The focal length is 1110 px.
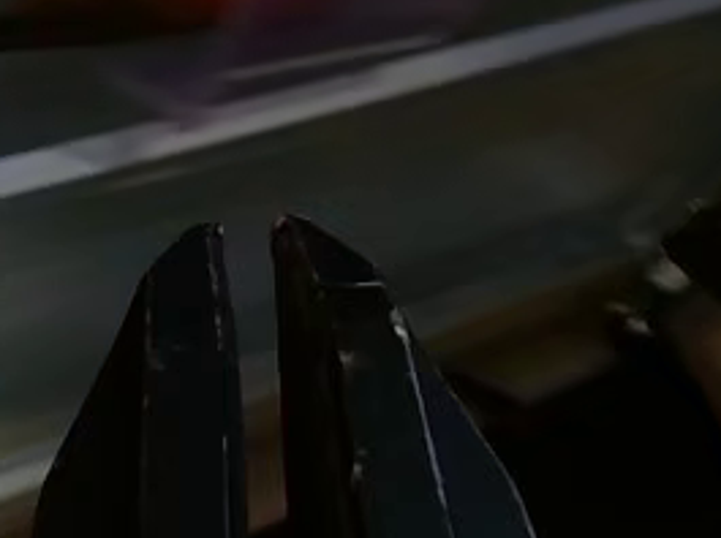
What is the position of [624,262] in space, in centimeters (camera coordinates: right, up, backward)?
(14.6, 0.6, -65.5)

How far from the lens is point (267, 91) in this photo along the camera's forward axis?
0.340m

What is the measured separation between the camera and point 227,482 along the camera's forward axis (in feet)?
0.248

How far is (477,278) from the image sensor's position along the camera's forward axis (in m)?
0.575

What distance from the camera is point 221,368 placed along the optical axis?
0.275 ft

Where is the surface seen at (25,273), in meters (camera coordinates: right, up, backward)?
(-0.105, -0.002, -0.343)

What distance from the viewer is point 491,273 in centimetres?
58.1

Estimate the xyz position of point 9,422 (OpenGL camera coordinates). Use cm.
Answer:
(-13.9, -6.1, -43.5)

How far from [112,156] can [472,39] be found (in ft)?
0.473

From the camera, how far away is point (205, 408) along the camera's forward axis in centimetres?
8.0

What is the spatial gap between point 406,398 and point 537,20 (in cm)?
35.3

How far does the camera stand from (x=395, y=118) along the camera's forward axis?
1.276 ft

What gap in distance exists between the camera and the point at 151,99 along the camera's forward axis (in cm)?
31.9

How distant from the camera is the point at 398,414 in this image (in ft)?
0.260
